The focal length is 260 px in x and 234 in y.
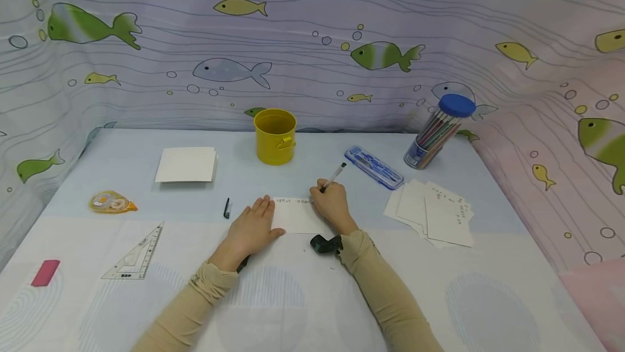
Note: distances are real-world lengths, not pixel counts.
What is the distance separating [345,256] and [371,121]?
0.461 metres

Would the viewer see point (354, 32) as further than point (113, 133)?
No

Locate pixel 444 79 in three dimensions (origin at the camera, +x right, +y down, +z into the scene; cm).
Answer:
(33.7, -27.6, 67.9)

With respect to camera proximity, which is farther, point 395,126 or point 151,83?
point 395,126

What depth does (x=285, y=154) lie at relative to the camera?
0.604 meters

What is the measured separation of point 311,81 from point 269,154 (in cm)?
21.8

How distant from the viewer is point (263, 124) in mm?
559

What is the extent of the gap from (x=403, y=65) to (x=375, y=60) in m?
0.082

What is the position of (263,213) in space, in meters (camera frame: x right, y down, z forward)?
(-0.095, 0.081, 0.508)

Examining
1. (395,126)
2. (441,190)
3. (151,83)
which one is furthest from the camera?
(395,126)

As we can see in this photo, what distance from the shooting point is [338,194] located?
20.77 inches

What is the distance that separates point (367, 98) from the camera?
676mm

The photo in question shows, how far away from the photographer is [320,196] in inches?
20.82

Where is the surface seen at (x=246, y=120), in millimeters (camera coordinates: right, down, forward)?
(-177, -166, 687)

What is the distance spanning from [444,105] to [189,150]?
554 mm

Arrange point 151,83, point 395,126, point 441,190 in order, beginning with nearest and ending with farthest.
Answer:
1. point 151,83
2. point 441,190
3. point 395,126

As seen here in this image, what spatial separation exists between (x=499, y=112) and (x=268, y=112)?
59.1cm

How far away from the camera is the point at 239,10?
0.447m

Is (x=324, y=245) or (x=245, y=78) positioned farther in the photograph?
(x=245, y=78)

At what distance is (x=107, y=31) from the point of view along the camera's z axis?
0.454m

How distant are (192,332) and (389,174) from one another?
1.644ft

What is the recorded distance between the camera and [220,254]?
1.309ft

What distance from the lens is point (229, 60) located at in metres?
0.535
